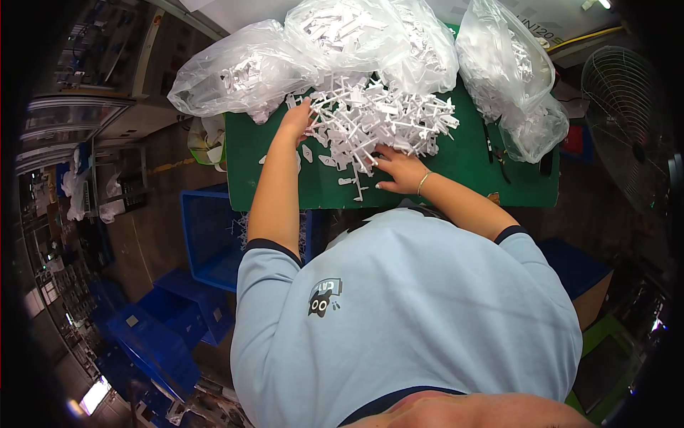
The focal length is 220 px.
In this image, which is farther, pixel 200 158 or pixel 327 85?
pixel 200 158

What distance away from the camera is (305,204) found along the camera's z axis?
630 millimetres

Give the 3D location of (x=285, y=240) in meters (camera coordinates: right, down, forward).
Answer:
(-0.107, 0.052, 0.356)

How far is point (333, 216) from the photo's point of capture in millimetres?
1344

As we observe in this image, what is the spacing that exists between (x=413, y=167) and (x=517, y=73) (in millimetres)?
340

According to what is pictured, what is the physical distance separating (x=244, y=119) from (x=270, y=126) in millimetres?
98

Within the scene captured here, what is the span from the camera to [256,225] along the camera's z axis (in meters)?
0.351

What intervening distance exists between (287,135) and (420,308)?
368 mm

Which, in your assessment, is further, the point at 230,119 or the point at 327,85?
the point at 230,119

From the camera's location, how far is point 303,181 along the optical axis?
61.6cm

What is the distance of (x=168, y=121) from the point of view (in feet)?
3.905

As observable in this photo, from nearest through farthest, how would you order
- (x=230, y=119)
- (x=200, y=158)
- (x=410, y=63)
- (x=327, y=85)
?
(x=410, y=63), (x=327, y=85), (x=230, y=119), (x=200, y=158)

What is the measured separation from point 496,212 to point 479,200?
0.042m

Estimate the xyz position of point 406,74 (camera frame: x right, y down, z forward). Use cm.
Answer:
(11.2, -26.3, 35.7)

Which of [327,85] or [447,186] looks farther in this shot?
[327,85]

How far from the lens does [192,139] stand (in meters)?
0.697

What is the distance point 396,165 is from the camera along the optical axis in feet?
1.569

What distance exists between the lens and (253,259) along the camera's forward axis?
12.10 inches

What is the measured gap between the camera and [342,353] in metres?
0.183

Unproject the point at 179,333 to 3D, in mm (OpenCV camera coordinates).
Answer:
(-1319, 963, 1099)

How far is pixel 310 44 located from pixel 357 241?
0.402 metres

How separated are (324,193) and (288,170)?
0.222 meters

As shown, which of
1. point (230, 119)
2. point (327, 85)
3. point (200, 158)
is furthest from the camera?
point (200, 158)
